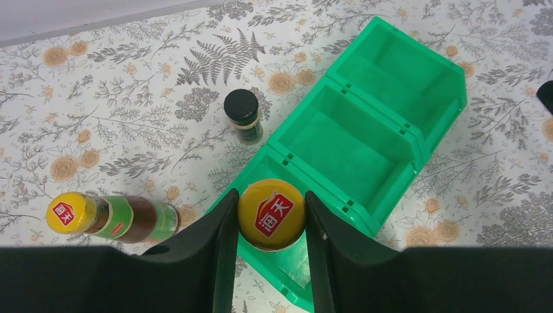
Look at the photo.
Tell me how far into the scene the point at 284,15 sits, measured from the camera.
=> Around 487 millimeters.
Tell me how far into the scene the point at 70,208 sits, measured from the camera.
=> Around 216 millimeters.
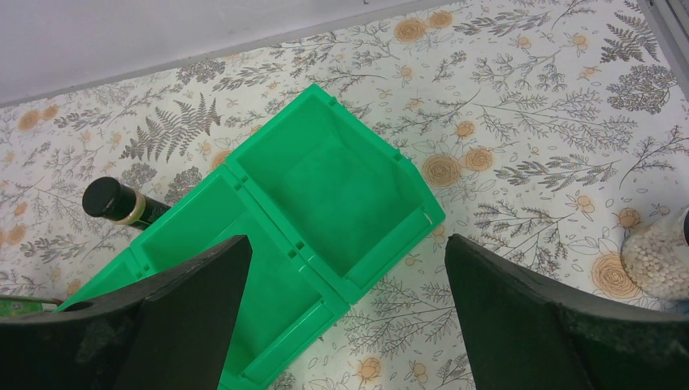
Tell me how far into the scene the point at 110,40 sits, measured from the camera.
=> Around 509 millimeters.
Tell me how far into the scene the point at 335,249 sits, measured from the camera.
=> Around 369 millimeters.
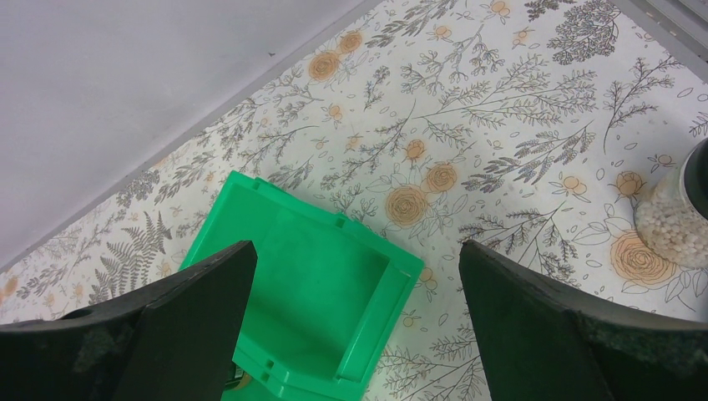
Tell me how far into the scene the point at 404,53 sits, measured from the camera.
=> Around 383 millimeters.
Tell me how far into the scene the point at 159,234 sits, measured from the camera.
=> Around 448 millimeters.
